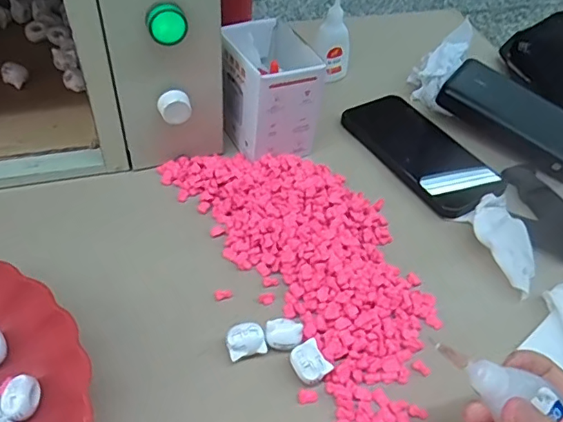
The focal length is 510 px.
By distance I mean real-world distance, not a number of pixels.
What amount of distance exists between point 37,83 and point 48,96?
0.027m

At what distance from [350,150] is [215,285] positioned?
20.7cm

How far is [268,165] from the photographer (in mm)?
457

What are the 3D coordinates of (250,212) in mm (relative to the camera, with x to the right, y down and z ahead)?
(-26, 1, 421)

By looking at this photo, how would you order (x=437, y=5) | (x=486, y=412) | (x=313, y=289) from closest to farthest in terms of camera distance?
(x=486, y=412) < (x=313, y=289) < (x=437, y=5)

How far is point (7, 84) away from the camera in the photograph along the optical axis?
0.514 metres

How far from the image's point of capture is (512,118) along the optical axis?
0.504 metres

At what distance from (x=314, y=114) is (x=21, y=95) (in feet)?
0.955

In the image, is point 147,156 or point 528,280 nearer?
point 528,280

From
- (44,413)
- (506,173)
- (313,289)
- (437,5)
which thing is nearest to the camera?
(44,413)

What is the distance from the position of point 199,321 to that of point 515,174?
0.331 metres

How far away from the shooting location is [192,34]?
15.57 inches

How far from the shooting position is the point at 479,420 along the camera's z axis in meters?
0.253

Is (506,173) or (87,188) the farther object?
(506,173)

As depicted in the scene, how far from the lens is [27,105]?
0.495 m

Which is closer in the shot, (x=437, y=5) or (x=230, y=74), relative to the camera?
(x=230, y=74)

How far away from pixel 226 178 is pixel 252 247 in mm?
76

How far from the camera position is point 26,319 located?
1.083ft

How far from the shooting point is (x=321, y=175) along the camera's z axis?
0.449 meters

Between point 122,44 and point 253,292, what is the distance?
0.210m

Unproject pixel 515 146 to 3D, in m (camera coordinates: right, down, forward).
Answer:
(0.231, -0.064, 0.509)

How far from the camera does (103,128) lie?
42.8 cm

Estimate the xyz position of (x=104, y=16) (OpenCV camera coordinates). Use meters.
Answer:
(-0.126, -0.138, 0.362)
